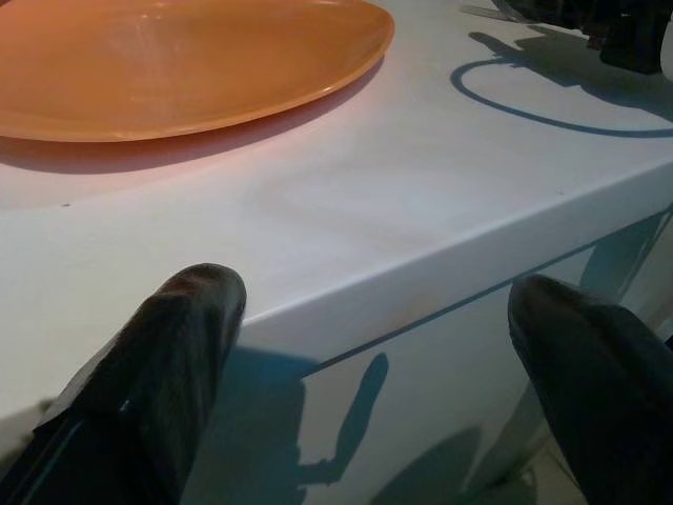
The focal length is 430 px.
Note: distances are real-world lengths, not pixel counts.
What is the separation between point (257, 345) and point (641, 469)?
8.5 centimetres

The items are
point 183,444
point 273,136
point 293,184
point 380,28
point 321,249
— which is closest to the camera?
point 183,444

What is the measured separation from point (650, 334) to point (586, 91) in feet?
0.660

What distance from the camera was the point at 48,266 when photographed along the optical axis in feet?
0.407

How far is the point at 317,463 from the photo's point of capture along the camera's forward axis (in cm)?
20.9

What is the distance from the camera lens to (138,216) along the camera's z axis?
0.142 metres

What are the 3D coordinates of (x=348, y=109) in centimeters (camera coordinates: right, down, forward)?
(0.5, -6.7, 20.2)

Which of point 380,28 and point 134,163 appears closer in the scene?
point 134,163

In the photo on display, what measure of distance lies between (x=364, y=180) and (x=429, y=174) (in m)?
0.026

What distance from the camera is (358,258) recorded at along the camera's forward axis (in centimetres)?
12.9

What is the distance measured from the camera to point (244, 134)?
0.182m

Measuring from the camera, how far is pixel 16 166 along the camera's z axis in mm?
161

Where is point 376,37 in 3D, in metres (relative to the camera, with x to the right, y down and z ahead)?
(0.022, -0.122, 0.242)

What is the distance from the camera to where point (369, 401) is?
19.5cm

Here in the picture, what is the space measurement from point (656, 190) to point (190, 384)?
208 millimetres

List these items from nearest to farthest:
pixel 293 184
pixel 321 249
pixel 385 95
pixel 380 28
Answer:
pixel 321 249
pixel 293 184
pixel 385 95
pixel 380 28

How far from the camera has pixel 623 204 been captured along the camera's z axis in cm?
17.8

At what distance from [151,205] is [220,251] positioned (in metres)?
0.036

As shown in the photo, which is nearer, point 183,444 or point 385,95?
point 183,444

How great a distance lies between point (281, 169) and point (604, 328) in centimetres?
12.3

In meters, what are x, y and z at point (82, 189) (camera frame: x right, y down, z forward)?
(-0.091, -0.022, 0.152)

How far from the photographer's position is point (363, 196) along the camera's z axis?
0.501 feet

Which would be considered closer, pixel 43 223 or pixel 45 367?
pixel 45 367
